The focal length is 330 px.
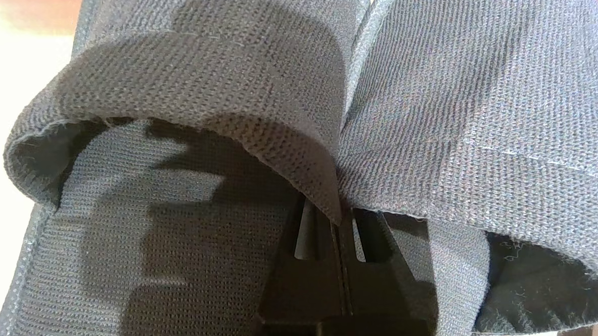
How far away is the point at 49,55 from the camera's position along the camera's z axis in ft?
1.81

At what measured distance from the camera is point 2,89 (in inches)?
22.17

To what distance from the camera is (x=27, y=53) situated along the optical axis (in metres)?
0.55

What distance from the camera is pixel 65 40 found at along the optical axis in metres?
0.55

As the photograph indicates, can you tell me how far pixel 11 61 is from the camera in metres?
0.56
